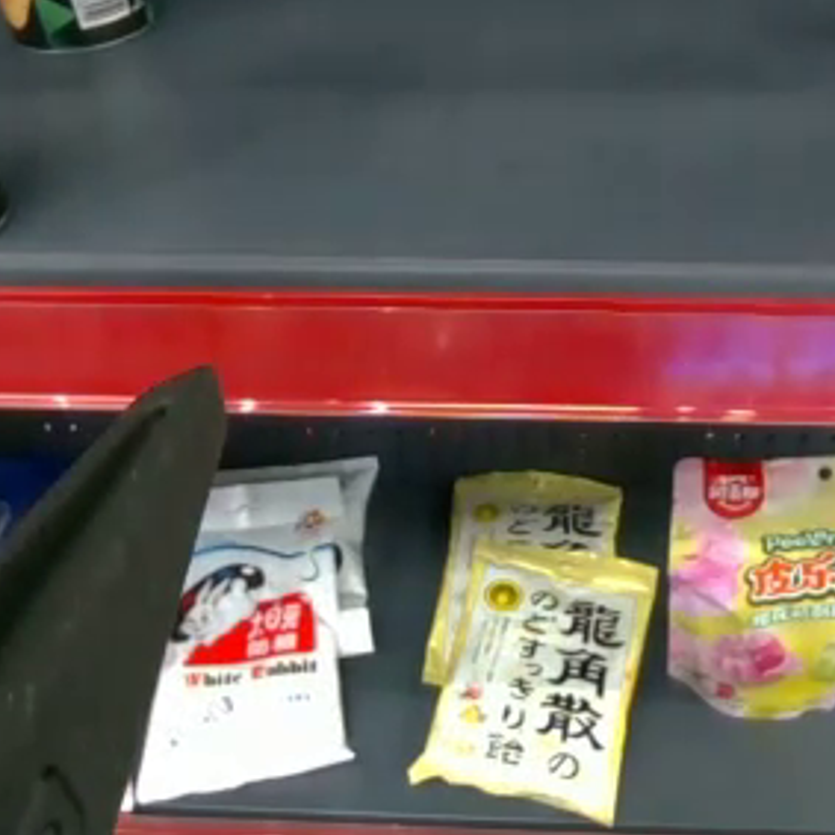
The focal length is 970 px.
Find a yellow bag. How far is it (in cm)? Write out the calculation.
Position in the image: (556, 626)
Endpoints: (453, 658), (632, 696)
Span in pixels = √((632 − 453)² + (696 − 658)²) = 183 px
Real span ≈ 12.4 cm
Depth = focal length × real span ÷ span in pixels = 970 × 12.4 ÷ 183 = 65.7 cm
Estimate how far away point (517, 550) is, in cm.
72.5
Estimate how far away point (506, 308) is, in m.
0.303
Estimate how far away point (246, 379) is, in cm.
31.5
